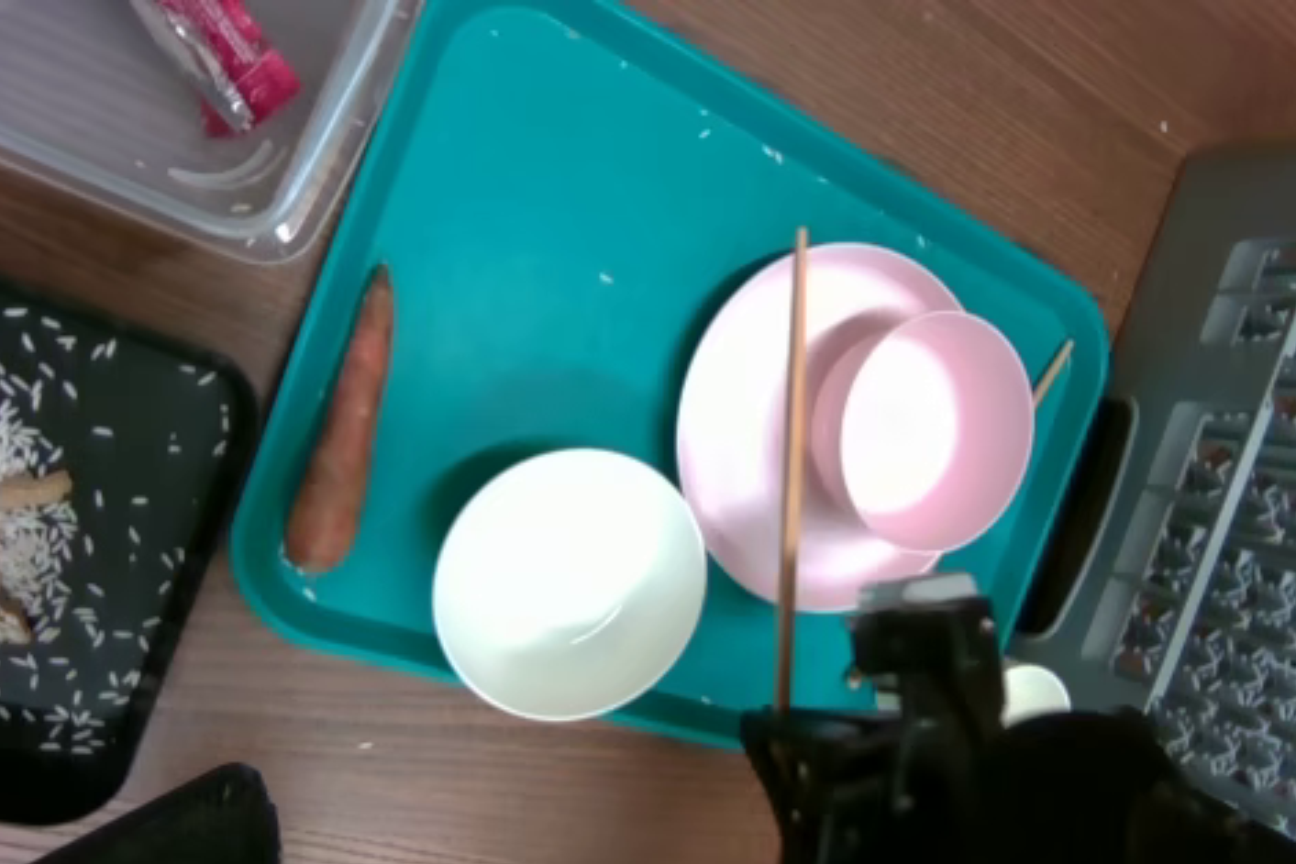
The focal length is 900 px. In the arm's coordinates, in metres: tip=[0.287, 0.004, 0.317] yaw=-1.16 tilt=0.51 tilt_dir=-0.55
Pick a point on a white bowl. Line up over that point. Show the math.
White bowl: pixel (570, 579)
Where the gripper would land: (392, 458)
Error right in the picture ≈ 0.073 m
Error up in the picture ≈ -0.056 m
Picture right, in the arm's axes = (cos(yaw), sin(yaw)) = (cos(-1.16), sin(-1.16)) = (0.399, -0.917)
Picture up, in the arm's axes = (-sin(yaw), cos(yaw)) = (0.917, 0.399)
Move = error right · picture right + error up · picture up = 0.073 · (0.399, -0.917) + (-0.056) · (0.917, 0.399) = (-0.022, -0.089) m
Target = tip + move = (0.287, 0.004) + (-0.022, -0.089) = (0.265, -0.085) m
Length of the move = √((-0.022)² + (-0.089)²) = 0.092 m
Lined up to begin with (within 0.02 m)? 0.092 ≥ 0.02, so no
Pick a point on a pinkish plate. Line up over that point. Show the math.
Pinkish plate: pixel (876, 290)
Where the gripper would land: (392, 458)
Error right in the picture ≈ 0.235 m
Error up in the picture ≈ 0.077 m
Picture right, in the arm's axes = (cos(yaw), sin(yaw)) = (cos(-1.16), sin(-1.16)) = (0.399, -0.917)
Picture up, in the arm's axes = (-sin(yaw), cos(yaw)) = (0.917, 0.399)
Move = error right · picture right + error up · picture up = 0.235 · (0.399, -0.917) + 0.077 · (0.917, 0.399) = (0.164, -0.185) m
Target = tip + move = (0.287, 0.004) + (0.164, -0.185) = (0.451, -0.181) m
Length of the move = √(0.164² + (-0.185)²) = 0.247 m
Lined up to begin with (within 0.02 m)? 0.247 ≥ 0.02, so no
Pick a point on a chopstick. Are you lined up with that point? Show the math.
Chopstick: pixel (796, 320)
Where the gripper would land: (392, 458)
Error right in the picture ≈ 0.188 m
Error up in the picture ≈ 0.062 m
Picture right, in the arm's axes = (cos(yaw), sin(yaw)) = (cos(-1.16), sin(-1.16)) = (0.399, -0.917)
Picture up, in the arm's axes = (-sin(yaw), cos(yaw)) = (0.917, 0.399)
Move = error right · picture right + error up · picture up = 0.188 · (0.399, -0.917) + 0.062 · (0.917, 0.399) = (0.132, -0.148) m
Target = tip + move = (0.287, 0.004) + (0.132, -0.148) = (0.419, -0.144) m
Length of the move = √(0.132² + (-0.148)²) = 0.198 m
Lined up (within 0.02 m)? 0.198 ≥ 0.02, so no
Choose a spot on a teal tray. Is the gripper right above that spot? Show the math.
Teal tray: pixel (595, 177)
Where the gripper would land: (392, 458)
Error right in the picture ≈ 0.092 m
Error up in the picture ≈ 0.124 m
Picture right, in the arm's axes = (cos(yaw), sin(yaw)) = (cos(-1.16), sin(-1.16)) = (0.399, -0.917)
Picture up, in the arm's axes = (-sin(yaw), cos(yaw)) = (0.917, 0.399)
Move = error right · picture right + error up · picture up = 0.092 · (0.399, -0.917) + 0.124 · (0.917, 0.399) = (0.150, -0.035) m
Target = tip + move = (0.287, 0.004) + (0.150, -0.035) = (0.437, -0.031) m
Length of the move = √(0.150² + (-0.035)²) = 0.154 m
Lined up (within 0.02 m)? 0.154 ≥ 0.02, so no
